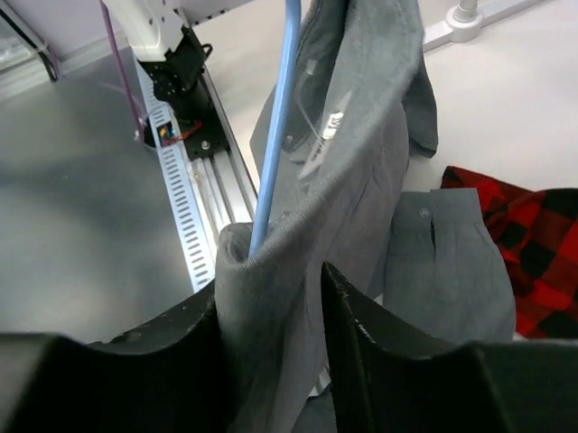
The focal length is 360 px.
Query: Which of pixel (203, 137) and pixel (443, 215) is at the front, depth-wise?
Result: Pixel (443, 215)
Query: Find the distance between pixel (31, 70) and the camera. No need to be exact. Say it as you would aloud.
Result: Seventy-four centimetres
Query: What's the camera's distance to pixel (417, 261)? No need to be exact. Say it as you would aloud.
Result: Forty-two centimetres
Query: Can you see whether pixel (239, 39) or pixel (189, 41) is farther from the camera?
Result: Pixel (239, 39)
